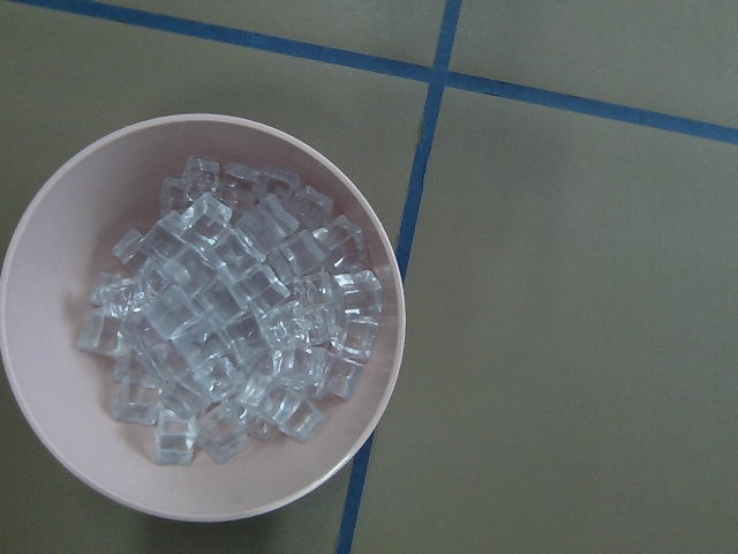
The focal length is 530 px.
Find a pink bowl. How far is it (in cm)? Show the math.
Location: (104, 193)
Edge pixels: (202, 114), (202, 521)
Size in pixels = 521 - 114 = 407 px
Physical size ~ 20.1 cm
Depth = focal length * physical size / size in pixels = 530 * 20.1 / 407 = 26.2 cm
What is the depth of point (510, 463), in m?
0.362
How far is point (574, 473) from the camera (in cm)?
36.2
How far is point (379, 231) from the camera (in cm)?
26.5
